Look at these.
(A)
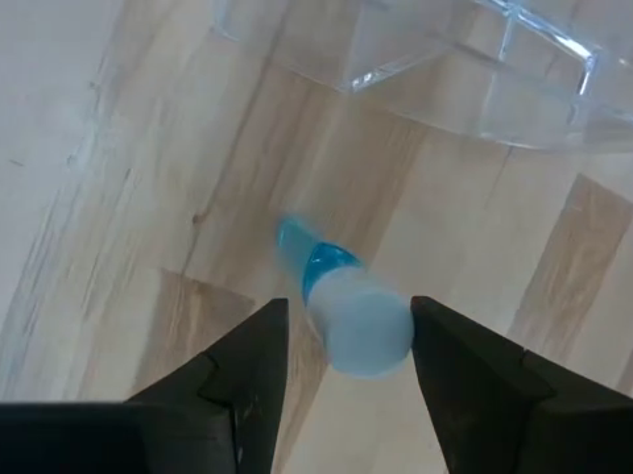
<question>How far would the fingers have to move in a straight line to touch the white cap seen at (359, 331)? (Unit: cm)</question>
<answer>approx. 1.0 centimeters</answer>
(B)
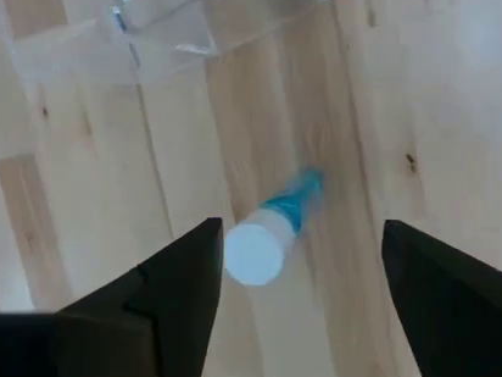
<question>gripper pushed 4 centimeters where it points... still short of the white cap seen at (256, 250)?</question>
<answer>no</answer>
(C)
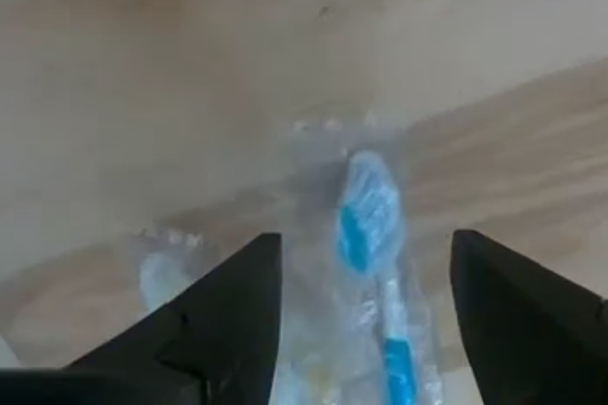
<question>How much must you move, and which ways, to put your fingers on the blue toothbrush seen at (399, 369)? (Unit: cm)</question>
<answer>right 1.3 centimeters, then down 6.5 centimeters, then forward 4.3 centimeters</answer>
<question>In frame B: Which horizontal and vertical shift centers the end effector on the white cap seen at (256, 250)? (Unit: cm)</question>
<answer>left 1.4 centimeters, then down 1.8 centimeters</answer>
